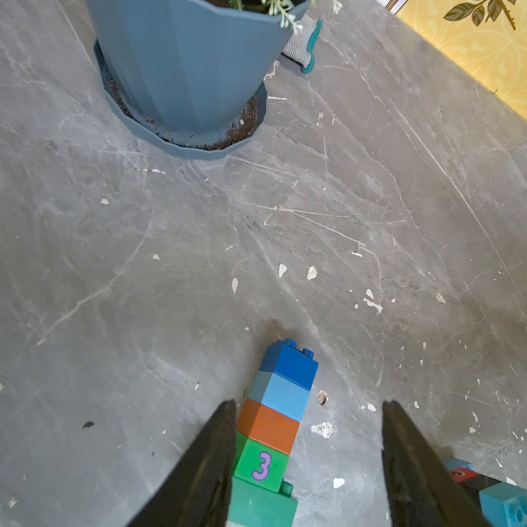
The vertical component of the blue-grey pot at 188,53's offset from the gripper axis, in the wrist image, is 10.0 cm up.
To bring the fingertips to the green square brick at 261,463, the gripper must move 2.6 cm left, 10.6 cm down and 4.7 cm forward.
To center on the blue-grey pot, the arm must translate left.
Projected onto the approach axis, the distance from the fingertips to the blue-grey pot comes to 13.0 cm.
